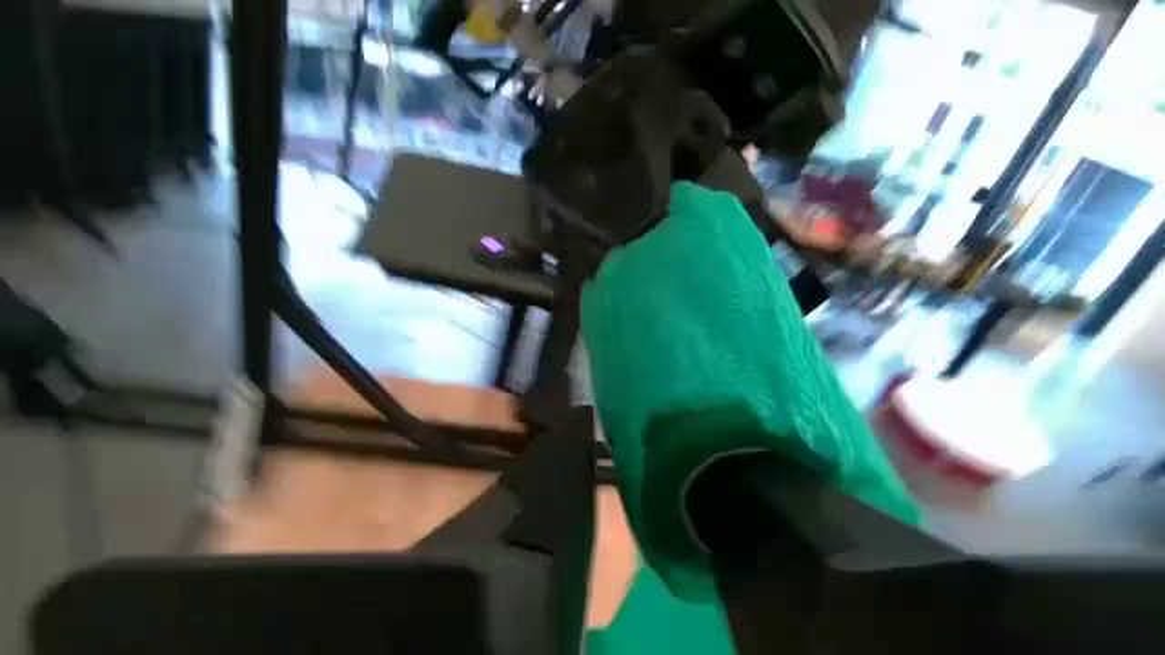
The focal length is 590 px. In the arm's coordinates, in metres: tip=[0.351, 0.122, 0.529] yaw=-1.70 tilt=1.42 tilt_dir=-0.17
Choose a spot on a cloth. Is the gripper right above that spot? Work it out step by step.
Cloth: at (714, 375)
Where the gripper would land: (650, 428)
Offset right in the image ≈ 0.001 m
Offset up in the image ≈ -0.015 m (measured parallel to the ground, though from here the point appears above the landing spot)
Image right, in the arm's axes = (cos(yaw), sin(yaw)) = (cos(-1.70), sin(-1.70)) = (-0.129, -0.992)
Image up, in the arm's axes = (-sin(yaw), cos(yaw)) = (0.992, -0.129)
Move = offset right × image right + offset up × image up = 0.001 × (-0.129, -0.992) + (-0.015) × (0.992, -0.129) = (-0.015, 0.001) m
Target = tip + move = (0.351, 0.122) + (-0.015, 0.001) = (0.336, 0.123) m
Length of the move = √((-0.015)² + 0.001²) = 0.015 m
Lined up (within 0.02 m)? 0.015 < 0.02, so yes
